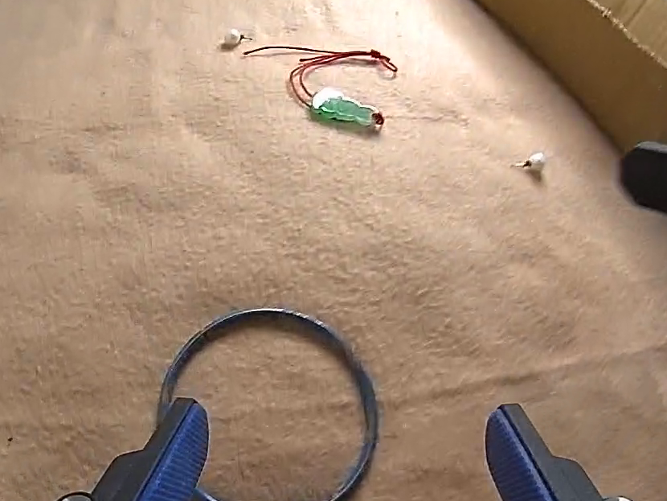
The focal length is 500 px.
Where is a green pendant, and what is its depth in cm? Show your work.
Position in the image: (329, 106)
Opposite edges: (311, 101), (378, 112)
Span in the image = sqrt((378 - 311)**2 + (112 - 101)**2) = 68 px
Actual span ~ 3.2 cm
Depth = focal length * actual span / span in the image = 500 * 3.2 / 68 = 23.5 cm
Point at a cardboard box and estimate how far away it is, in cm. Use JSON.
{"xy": [619, 44], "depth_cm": 22.0}
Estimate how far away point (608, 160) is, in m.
0.250
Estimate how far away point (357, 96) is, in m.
0.229
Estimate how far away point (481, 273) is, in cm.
19.2
